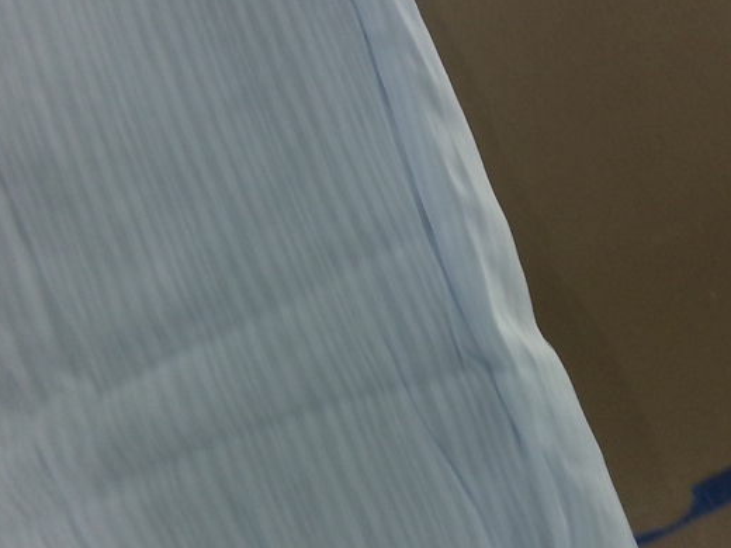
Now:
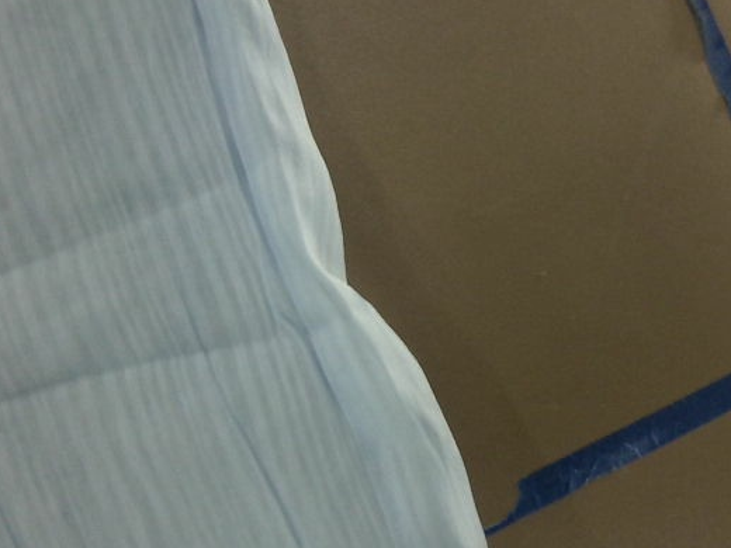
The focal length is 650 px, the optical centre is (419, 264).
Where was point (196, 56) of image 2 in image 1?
[381, 125]
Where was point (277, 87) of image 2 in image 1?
[453, 148]
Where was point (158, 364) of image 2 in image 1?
[368, 399]
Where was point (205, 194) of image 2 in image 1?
[398, 249]
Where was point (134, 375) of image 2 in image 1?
[349, 409]
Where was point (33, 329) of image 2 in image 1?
[267, 372]
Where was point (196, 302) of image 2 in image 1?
[396, 345]
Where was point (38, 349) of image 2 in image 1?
[272, 389]
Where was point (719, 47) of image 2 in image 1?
out of view
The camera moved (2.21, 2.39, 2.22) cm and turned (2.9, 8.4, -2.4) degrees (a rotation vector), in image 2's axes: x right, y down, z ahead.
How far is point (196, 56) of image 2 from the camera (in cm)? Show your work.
Match in image 1: (381, 125)
Lens distortion: small
Corrected for the turn = (381, 125) rotated by (-2.9, -8.4, 2.4) degrees = (290, 153)
Disparity in y = 153 - 56 = 97 px
Pixels from centre = 153 - 264 = -111 px
Depth = (focal length · move down - pixels from centre · move ahead) / disparity = (650 · 2.39 - (-111) · 2.22) / 97 = (1553.5 - (-246.42)) / 97 = 1799.92 / 97 = 18.6 cm
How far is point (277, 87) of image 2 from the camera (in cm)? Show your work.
Match in image 1: (453, 148)
Lens distortion: small
Corrected for the turn = (453, 148) rotated by (-2.9, -8.4, 2.4) degrees = (362, 181)
Disparity in y = 181 - 87 = 94 px
Pixels from centre = 181 - 264 = -83 px
Depth = (focal length · move down - pixels from centre · move ahead) / disparity = (650 · 2.39 - (-83) · 2.22) / 94 = (1553.5 - (-184.26)) / 94 = 1737.76 / 94 = 18.5 cm
